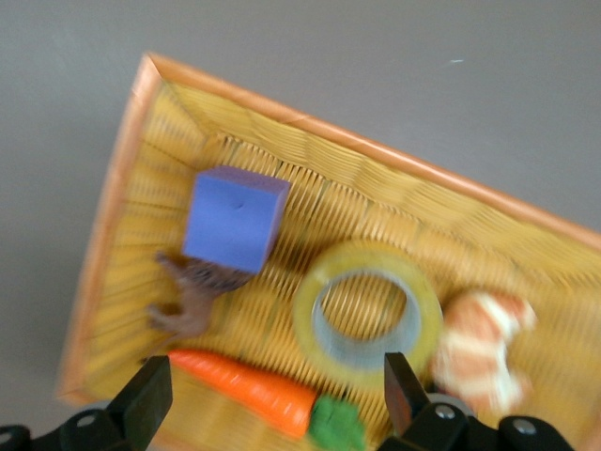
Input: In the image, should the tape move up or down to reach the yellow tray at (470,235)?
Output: up
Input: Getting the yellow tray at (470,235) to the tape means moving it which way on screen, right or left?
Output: left
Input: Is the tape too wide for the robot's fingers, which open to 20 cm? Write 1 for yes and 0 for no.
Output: 0
